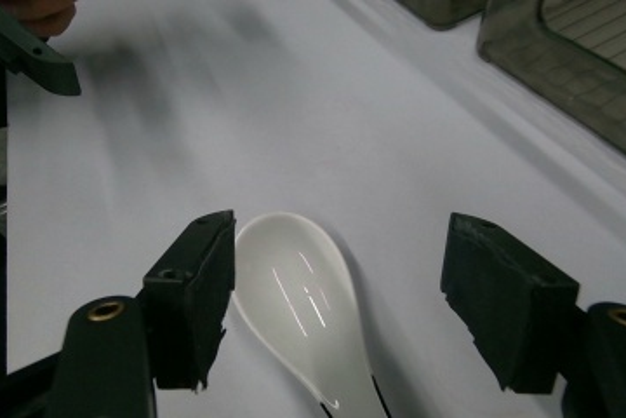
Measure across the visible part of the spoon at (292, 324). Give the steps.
Real span: about 3.9 cm
Edge pixels: (256, 335), (357, 307)
Span in pixels = sqrt((357 - 256)^2 + (335 - 307)^2) = 105 px
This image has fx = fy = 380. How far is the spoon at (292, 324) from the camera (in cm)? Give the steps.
Depth = focal length * real span / span in pixels = 380 * 3.9 / 105 = 14.1 cm
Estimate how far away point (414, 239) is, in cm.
15.3
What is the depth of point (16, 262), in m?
0.19
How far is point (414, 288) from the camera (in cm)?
14.2
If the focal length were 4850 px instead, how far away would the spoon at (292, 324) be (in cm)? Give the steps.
Depth = focal length * real span / span in pixels = 4850 * 3.9 / 105 = 180.1 cm
